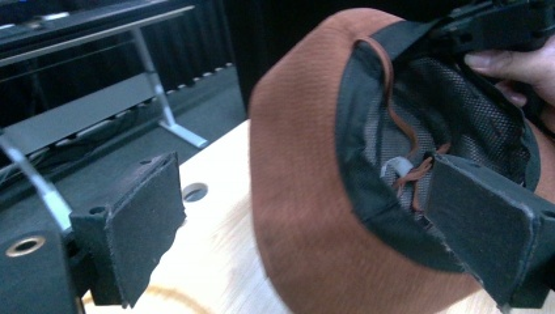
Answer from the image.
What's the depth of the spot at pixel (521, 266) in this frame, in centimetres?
6.1 cm.
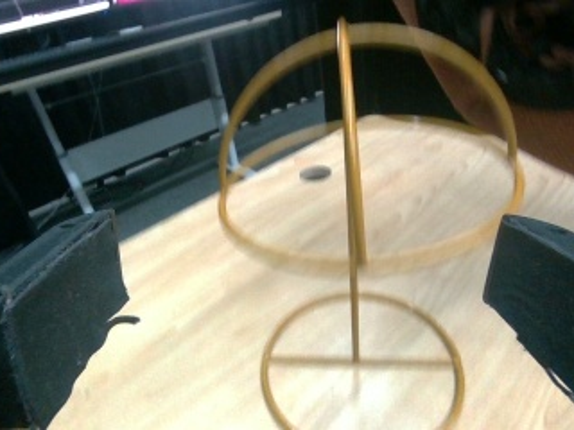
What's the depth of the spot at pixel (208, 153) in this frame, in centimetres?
227.4 cm.
